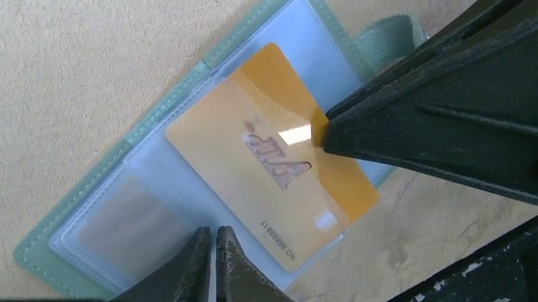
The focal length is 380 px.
how far from the orange-gold card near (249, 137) are the gripper tips right now
Answer in centimetres. Answer in JSON.
=> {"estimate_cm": 4.1}
